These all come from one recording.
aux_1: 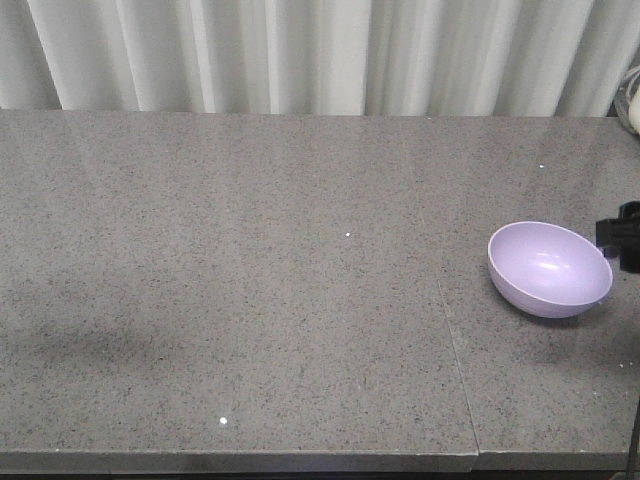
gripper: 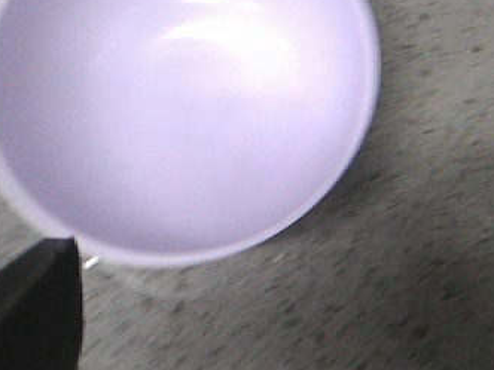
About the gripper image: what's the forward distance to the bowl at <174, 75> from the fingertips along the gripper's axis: 0.179 meters.
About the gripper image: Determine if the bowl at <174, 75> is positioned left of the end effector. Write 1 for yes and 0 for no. 1
